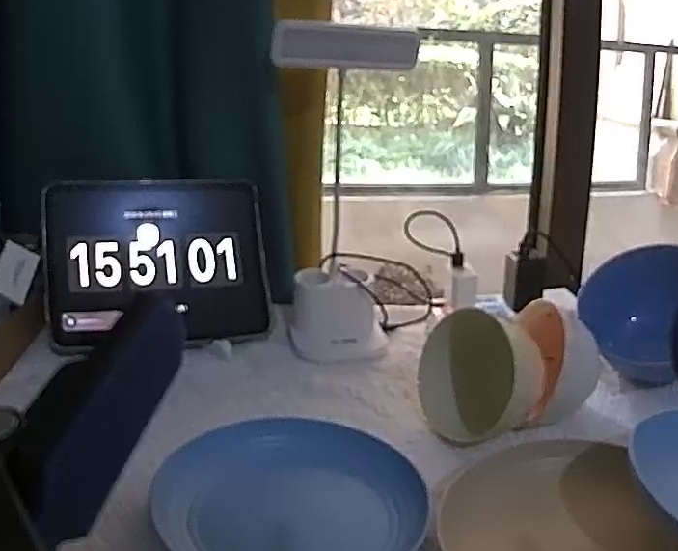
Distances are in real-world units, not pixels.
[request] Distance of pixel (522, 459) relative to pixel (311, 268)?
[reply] Around 35.7 cm
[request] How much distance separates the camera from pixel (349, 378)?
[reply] Around 59.6 cm
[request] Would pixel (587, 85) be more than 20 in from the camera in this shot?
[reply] Yep
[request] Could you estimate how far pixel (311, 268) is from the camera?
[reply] Around 71.7 cm
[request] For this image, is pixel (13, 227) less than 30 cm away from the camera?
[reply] Nope
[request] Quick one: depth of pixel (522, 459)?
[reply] Around 45.3 cm
